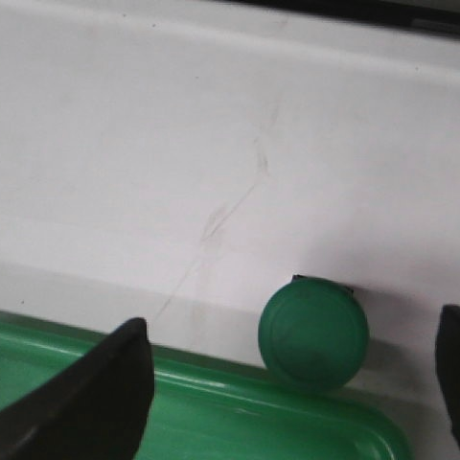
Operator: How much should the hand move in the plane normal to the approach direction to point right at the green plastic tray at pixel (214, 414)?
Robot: In gripper coordinates, pointing the fingers straight at the green plastic tray at pixel (214, 414) calls for a shift of 4.0 cm to the left and 9.9 cm down.
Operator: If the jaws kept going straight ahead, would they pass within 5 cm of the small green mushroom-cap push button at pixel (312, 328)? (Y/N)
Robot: Y.
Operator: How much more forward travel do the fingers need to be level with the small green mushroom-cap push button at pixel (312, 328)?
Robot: About 4.1 cm.
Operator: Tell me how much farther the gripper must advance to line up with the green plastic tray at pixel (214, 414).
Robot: 8.5 cm in the pointing direction.
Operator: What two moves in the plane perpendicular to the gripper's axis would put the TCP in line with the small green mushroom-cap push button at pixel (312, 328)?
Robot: To line the gripper up with the small green mushroom-cap push button at pixel (312, 328) in its own frame, it should move 0.5 cm to the right and 2.2 cm down.
